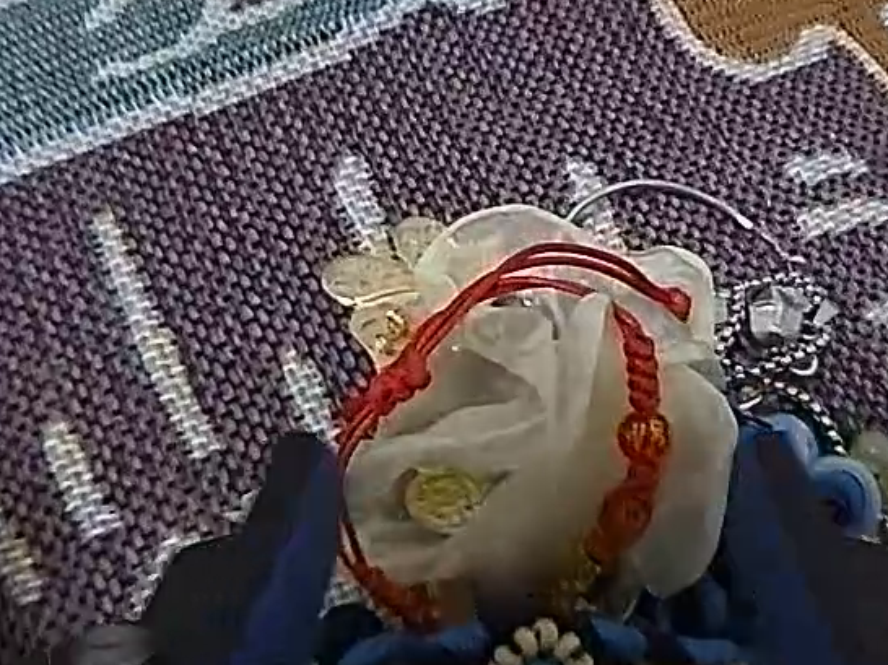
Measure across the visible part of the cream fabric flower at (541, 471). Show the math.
Physical size ≈ 4.2 cm
Edge pixels: (532, 293), (548, 589)
Size in pixels = √((548 − 532)² + (589 − 293)²) = 296 px
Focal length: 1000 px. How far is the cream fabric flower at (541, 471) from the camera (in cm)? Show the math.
Distance = focal length × physical size / size in pixels = 1000 × 4.2 / 296 = 14.2 cm
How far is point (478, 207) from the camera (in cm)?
19.6
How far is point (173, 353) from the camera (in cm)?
16.8
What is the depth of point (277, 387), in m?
0.17
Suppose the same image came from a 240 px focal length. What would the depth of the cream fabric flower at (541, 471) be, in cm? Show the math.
Distance = focal length × physical size / size in pixels = 240 × 4.2 / 296 = 3.4 cm
